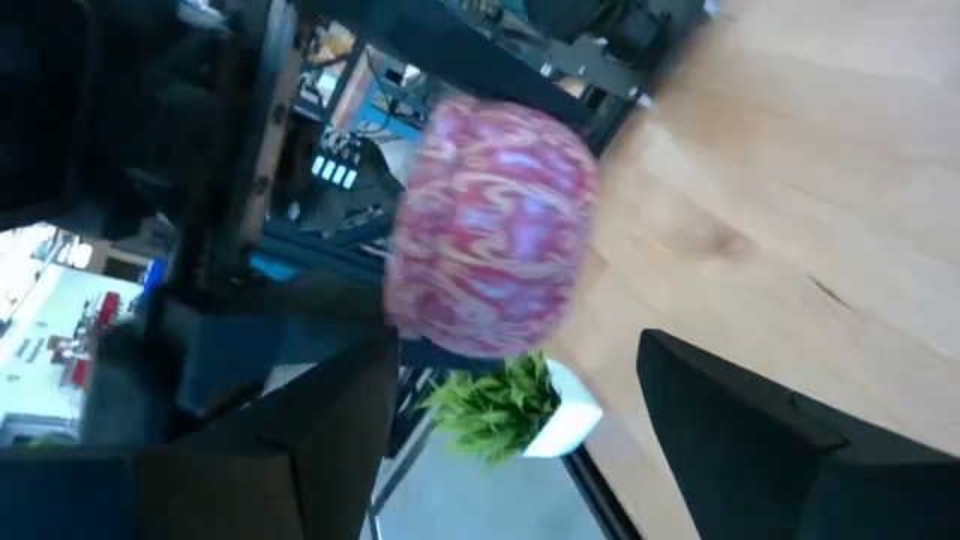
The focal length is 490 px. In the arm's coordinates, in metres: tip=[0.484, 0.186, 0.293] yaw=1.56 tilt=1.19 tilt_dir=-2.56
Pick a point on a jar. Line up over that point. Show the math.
Jar: pixel (488, 225)
Going straight down, the gripper lands at: (953, 464)
Error right in the image ≈ 0.007 m, after correcting for the viewing angle (in raw pixels, the point is left of the landing spot)
Error up in the image ≈ 0.023 m
Image right, in the arm's axes = (cos(yaw), sin(yaw)) = (cos(1.56), sin(1.56)) = (0.011, 1.000)
Image up, in the arm's axes = (-sin(yaw), cos(yaw)) = (-1.000, 0.011)
Move = error right * image right + error up * image up = 0.007 * (0.011, 1.000) + 0.023 * (-1.000, 0.011) = (-0.023, 0.007) m
New position = tip + move = (0.484, 0.186) + (-0.023, 0.007) = (0.461, 0.193) m
Length of the move = sqrt((-0.023)^2 + 0.007^2) = 0.024 m
Already lined up (within 0.02 m)? 0.024 >= 0.02, so no
